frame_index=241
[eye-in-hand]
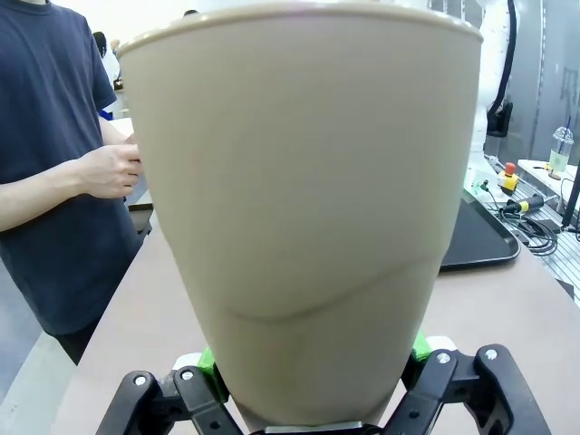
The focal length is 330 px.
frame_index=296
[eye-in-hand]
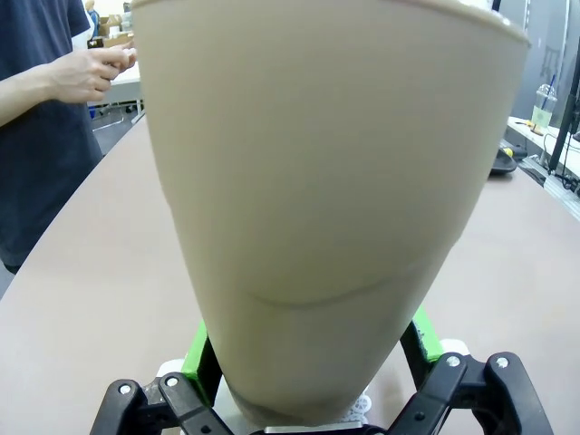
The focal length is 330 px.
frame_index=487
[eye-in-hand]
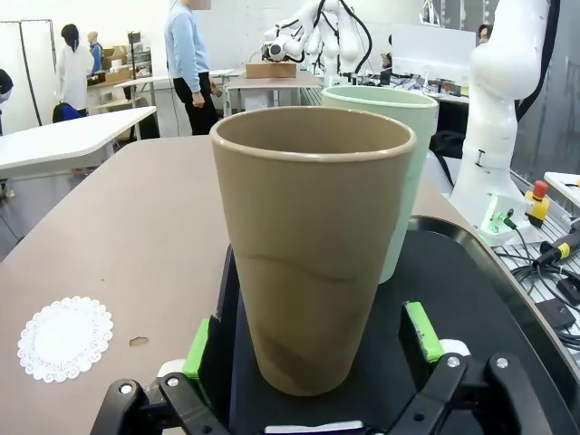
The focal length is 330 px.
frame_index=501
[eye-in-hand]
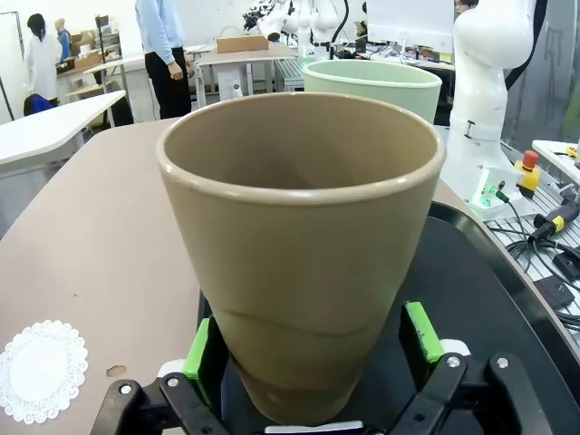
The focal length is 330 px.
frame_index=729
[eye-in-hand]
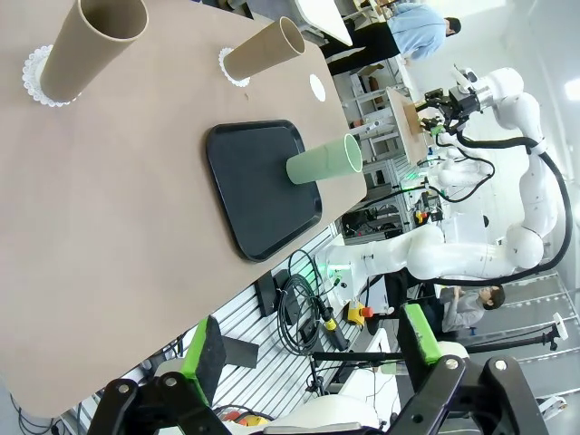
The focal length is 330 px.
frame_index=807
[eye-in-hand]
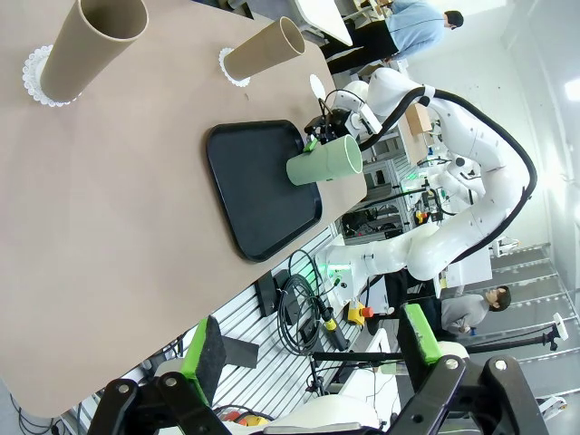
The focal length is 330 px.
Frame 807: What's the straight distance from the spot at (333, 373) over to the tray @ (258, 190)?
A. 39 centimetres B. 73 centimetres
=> B
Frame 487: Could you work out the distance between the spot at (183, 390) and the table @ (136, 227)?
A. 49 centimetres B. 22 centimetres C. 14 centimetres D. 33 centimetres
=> D
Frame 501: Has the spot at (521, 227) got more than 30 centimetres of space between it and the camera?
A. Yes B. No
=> A
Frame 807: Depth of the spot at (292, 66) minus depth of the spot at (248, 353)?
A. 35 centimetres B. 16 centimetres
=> B
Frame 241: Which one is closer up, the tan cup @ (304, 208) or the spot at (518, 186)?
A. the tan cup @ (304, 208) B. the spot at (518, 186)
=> A
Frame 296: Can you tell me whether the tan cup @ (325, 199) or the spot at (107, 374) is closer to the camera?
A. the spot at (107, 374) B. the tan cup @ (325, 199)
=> B
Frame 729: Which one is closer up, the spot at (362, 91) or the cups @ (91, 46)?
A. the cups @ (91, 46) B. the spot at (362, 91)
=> A
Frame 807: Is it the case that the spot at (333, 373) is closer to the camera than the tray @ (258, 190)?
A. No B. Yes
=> A
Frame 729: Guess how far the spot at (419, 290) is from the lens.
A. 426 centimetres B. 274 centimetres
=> B
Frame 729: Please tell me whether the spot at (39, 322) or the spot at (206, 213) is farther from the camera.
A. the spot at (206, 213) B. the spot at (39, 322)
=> A
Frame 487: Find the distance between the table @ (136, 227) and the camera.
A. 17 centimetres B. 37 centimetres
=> B
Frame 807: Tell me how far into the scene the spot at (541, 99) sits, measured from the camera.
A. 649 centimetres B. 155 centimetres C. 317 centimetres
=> C
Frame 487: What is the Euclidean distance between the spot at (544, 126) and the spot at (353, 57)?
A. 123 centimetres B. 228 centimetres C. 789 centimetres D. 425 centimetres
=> B
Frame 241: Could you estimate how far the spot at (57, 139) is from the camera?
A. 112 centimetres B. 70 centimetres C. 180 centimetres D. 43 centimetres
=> D
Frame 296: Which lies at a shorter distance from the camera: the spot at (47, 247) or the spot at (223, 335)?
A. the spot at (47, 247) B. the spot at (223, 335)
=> B
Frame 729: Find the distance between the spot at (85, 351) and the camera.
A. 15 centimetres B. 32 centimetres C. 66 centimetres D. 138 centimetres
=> B
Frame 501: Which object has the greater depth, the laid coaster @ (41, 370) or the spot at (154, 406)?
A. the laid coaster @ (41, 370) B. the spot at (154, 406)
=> A
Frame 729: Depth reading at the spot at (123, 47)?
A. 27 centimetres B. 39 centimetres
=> A
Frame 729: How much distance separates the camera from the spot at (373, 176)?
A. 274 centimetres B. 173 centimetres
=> A
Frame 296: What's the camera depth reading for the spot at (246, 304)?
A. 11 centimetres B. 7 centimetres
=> B
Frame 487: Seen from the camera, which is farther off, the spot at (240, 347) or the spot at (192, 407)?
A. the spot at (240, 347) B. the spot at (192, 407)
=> A
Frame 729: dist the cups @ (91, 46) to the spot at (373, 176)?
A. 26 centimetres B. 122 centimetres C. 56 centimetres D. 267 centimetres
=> D
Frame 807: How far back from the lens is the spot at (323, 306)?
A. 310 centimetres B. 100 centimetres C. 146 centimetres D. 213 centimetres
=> B
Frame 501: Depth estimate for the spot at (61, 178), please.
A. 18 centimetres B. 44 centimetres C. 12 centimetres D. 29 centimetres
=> B
